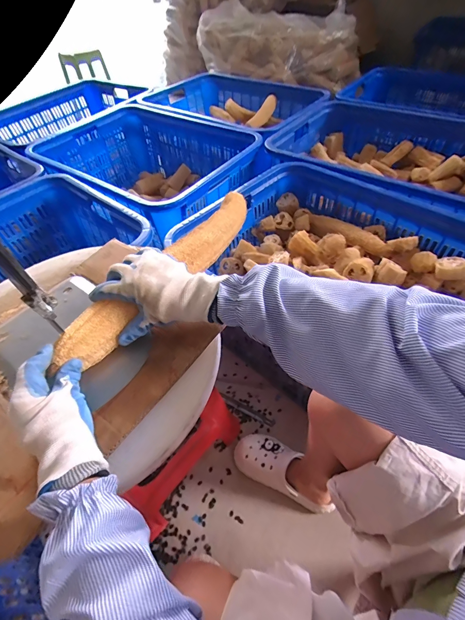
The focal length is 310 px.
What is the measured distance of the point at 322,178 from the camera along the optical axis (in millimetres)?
977

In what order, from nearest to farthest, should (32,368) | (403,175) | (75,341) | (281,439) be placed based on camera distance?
(32,368) → (75,341) → (281,439) → (403,175)

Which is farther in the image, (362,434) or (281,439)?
(281,439)

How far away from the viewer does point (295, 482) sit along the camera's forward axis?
70.2cm

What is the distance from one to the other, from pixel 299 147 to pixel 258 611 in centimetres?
151.8

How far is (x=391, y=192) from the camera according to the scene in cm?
89.1

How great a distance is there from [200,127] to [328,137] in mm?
588

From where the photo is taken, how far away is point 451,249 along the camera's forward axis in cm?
83.8

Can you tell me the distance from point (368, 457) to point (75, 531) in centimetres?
32.9

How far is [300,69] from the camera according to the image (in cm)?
204.4

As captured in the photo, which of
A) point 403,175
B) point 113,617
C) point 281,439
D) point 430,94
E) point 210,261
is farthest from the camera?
point 430,94

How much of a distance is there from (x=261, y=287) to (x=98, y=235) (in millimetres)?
957

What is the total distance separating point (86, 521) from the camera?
0.27 meters

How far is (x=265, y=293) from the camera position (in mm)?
362

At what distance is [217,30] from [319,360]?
101.79 inches

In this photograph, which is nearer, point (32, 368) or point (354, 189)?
point (32, 368)

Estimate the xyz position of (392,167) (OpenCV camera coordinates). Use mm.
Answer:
(652, -582, 1258)

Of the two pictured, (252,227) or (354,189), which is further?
(252,227)

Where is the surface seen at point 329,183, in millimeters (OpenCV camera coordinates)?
(306, -397, 970)

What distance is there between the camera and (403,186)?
89.4 cm

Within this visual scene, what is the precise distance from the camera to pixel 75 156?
1425 mm

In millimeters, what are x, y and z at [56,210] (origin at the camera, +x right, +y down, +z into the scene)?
(-638, -361, 1120)

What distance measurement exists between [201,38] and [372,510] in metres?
2.83
